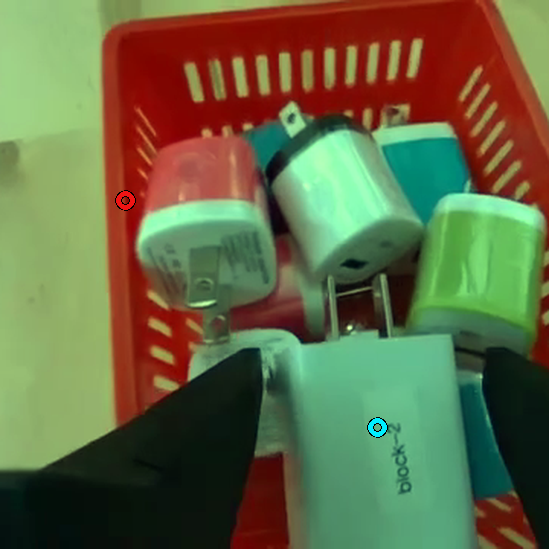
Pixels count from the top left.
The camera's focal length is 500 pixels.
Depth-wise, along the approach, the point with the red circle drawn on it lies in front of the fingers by 1.2 cm.
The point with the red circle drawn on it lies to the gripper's left.
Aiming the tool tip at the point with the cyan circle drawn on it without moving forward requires 0.2 cm left and 0.1 cm down.
